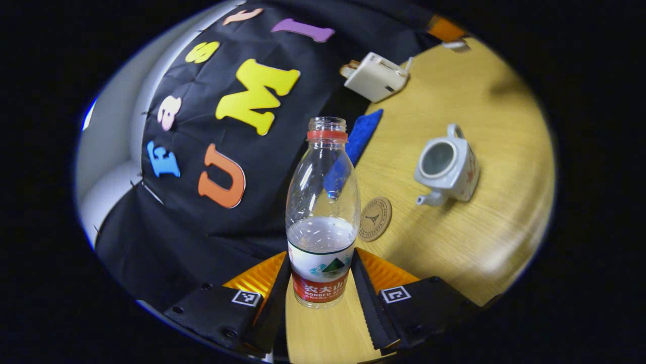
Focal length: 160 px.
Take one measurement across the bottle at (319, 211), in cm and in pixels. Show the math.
True span ≈ 5.2 cm
Edges: (286, 209), (359, 214)
Apparent span = √((359 - 286)² + (214 - 209)²) = 73 px
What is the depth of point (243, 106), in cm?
55.5
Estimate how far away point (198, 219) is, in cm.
69.1
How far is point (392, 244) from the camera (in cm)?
20.6
